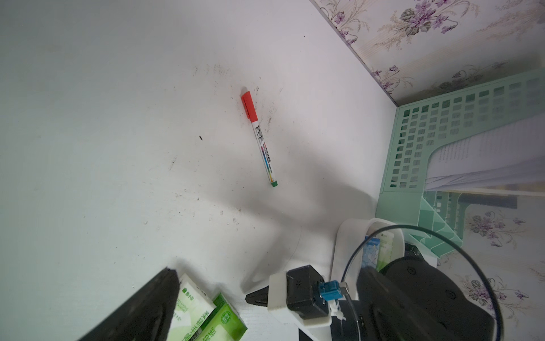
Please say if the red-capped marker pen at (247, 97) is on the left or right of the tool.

Left.

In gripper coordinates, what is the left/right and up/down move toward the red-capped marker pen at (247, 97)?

33 millimetres to the left and 47 millimetres up.

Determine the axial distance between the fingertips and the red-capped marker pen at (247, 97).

Around 235 millimetres.

